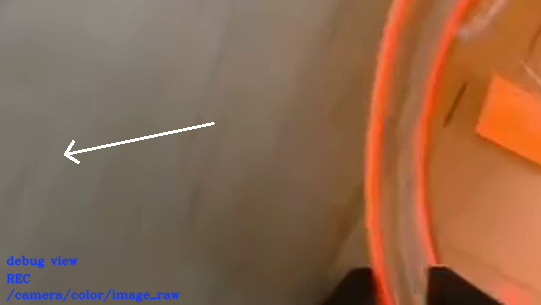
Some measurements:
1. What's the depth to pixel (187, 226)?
99 millimeters
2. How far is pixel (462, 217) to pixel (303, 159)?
38 millimeters
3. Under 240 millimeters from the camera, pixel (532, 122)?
yes
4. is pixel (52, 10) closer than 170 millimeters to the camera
yes
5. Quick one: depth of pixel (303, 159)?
105 millimeters
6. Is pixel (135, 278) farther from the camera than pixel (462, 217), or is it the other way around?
pixel (462, 217)
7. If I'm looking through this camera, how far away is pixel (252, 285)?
103 millimeters
